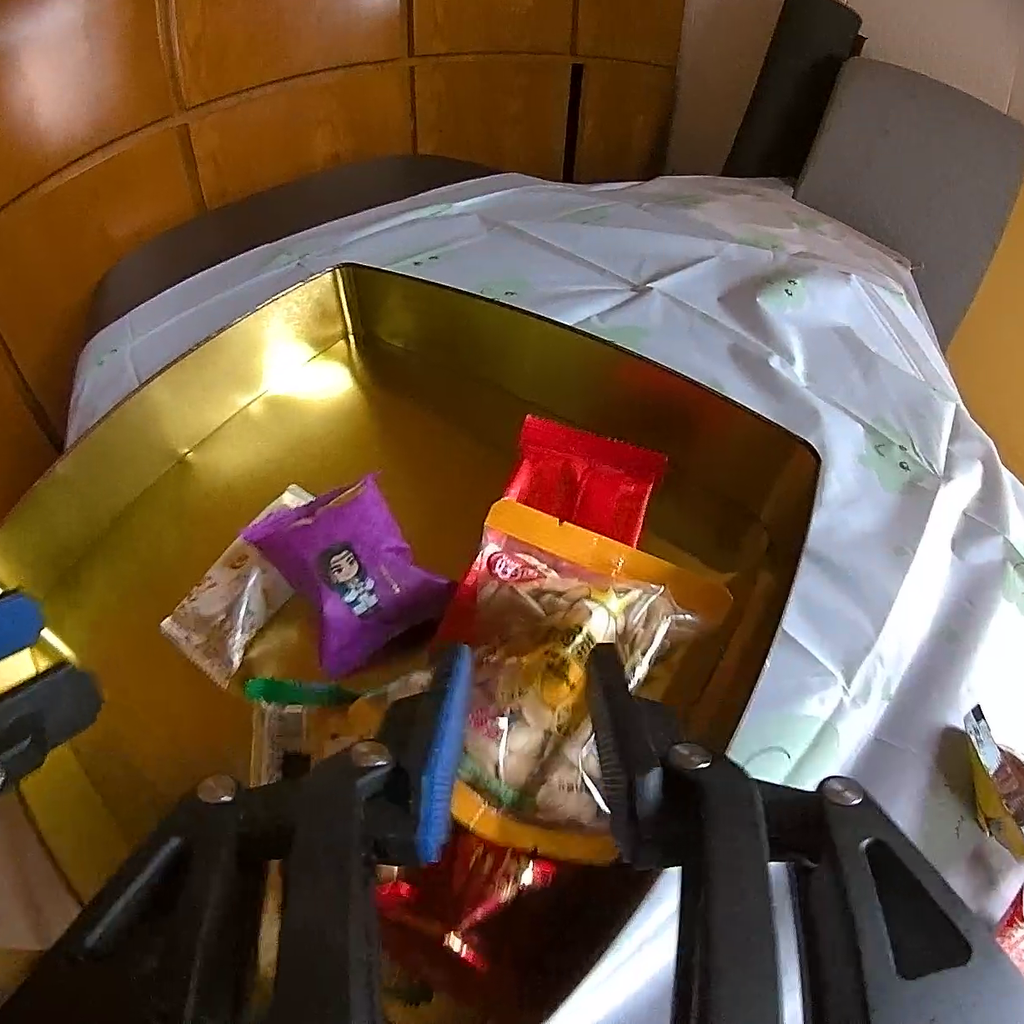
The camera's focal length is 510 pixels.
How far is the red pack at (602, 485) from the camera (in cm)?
20.5
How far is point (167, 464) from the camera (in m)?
0.23
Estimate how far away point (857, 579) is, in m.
0.20
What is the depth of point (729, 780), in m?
0.07
